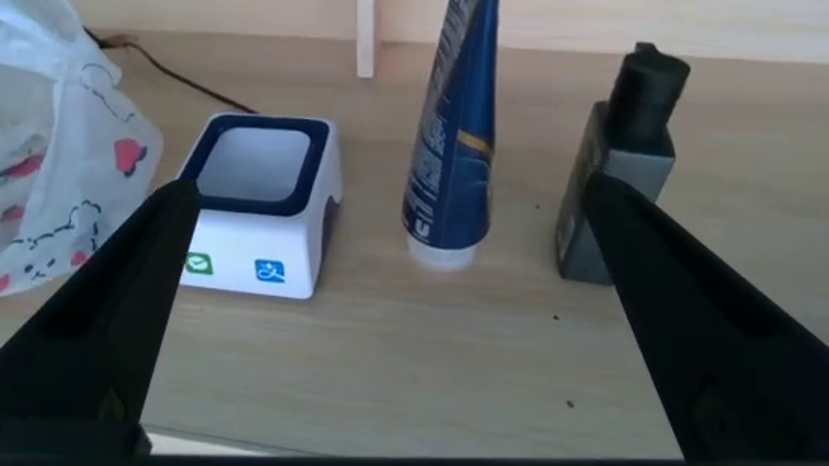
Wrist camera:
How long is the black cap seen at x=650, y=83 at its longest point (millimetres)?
It's 46mm long.
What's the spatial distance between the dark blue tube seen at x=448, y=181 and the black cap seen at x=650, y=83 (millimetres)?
About 109mm.
